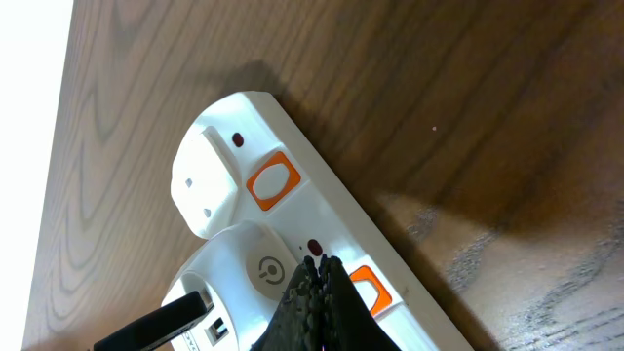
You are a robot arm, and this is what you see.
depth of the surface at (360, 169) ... 130mm
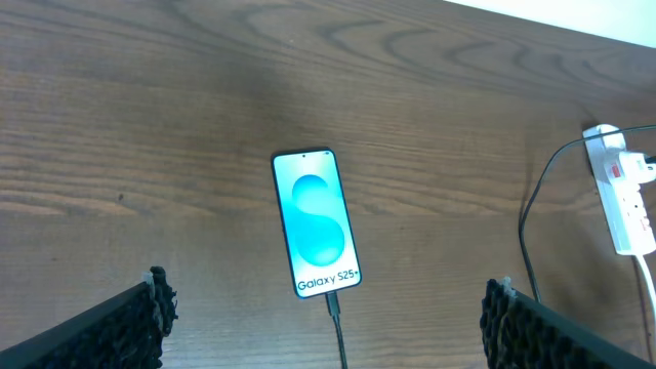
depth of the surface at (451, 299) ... 400mm
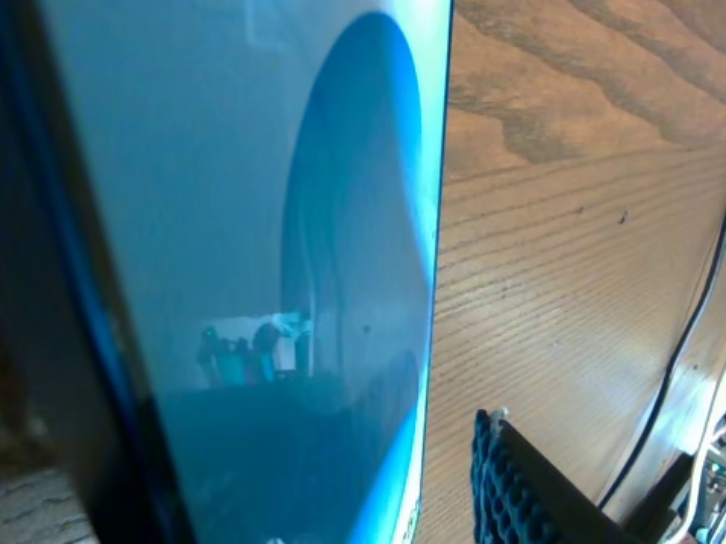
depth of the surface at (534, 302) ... 150mm
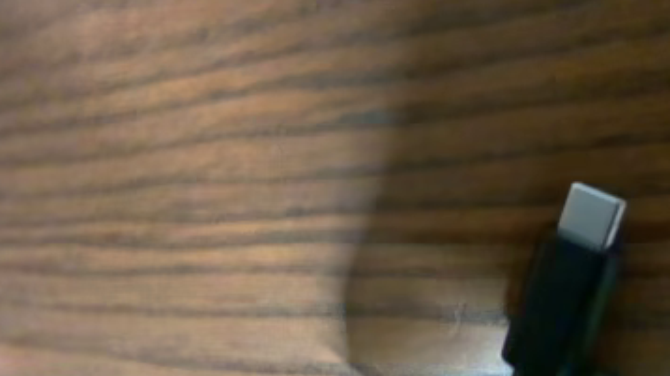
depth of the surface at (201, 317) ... 123mm
